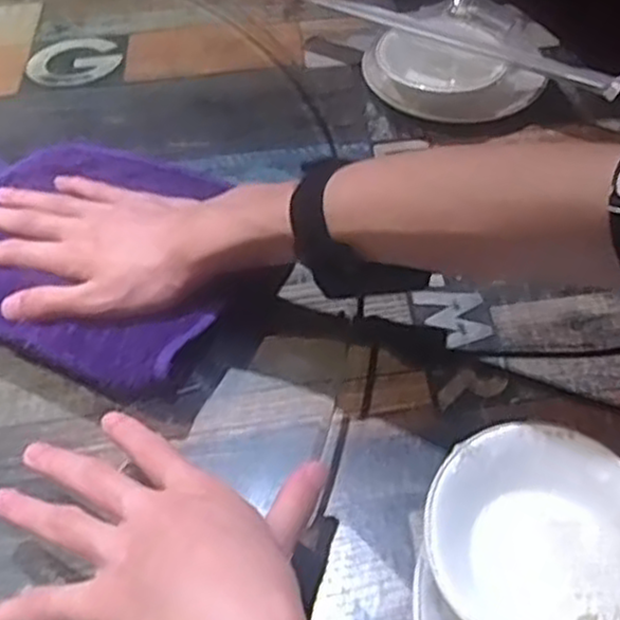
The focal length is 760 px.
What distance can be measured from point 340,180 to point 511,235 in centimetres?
10.6

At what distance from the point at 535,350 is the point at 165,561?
0.890 ft

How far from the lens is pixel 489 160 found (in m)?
0.354

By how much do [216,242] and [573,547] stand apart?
9.52 inches

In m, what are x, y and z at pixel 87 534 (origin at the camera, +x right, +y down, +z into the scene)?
(-0.099, 0.098, 0.377)

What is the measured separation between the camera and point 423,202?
0.364m

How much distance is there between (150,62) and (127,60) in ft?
0.080

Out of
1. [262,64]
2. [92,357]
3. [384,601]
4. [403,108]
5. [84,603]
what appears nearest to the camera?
[84,603]

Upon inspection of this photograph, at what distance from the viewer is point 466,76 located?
64.8 centimetres

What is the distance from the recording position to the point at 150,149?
646 mm

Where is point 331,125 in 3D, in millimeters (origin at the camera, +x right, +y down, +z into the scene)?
(19, -162, 651)

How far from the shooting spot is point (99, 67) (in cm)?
72.8

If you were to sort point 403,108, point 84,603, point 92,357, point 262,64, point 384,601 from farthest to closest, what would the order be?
point 262,64 → point 403,108 → point 92,357 → point 384,601 → point 84,603

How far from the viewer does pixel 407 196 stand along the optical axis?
371 millimetres

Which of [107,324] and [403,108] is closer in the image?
[107,324]

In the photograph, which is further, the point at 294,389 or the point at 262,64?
the point at 262,64

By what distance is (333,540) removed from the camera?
43.2cm

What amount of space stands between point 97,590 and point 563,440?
229mm

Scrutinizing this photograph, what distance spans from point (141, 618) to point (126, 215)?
0.264m

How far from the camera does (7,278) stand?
497 mm

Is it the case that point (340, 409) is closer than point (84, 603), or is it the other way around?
point (84, 603)

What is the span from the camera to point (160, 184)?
544mm

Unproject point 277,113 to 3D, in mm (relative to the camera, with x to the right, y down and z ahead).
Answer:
(-28, -174, 659)
